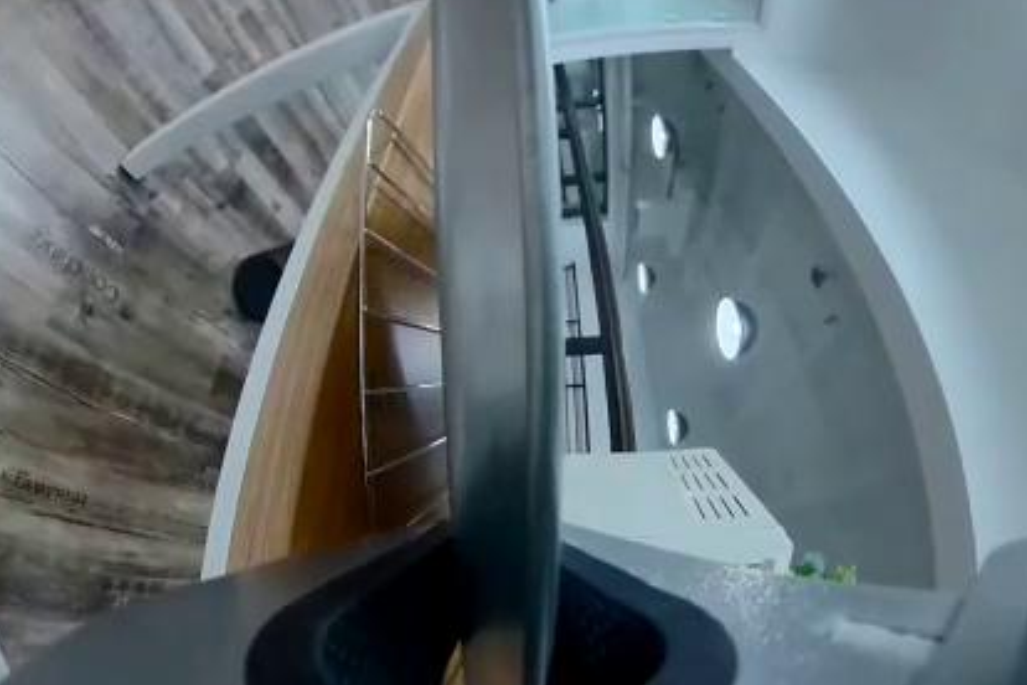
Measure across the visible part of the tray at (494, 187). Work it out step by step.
True size ≈ 2.2 cm
Opposite edges: (442, 329), (561, 327)
Size in pixels = √((561 − 442)² + (329 − 327)²) = 119 px
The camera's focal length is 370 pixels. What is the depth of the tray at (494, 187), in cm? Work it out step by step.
Depth = focal length × true size ÷ size in pixels = 370 × 2.2 ÷ 119 = 6.8 cm
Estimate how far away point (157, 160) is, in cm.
58.1
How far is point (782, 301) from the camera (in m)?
3.154
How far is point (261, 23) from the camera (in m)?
0.984
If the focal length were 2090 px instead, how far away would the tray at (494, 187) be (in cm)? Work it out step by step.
Depth = focal length × true size ÷ size in pixels = 2090 × 2.2 ÷ 119 = 38.6 cm
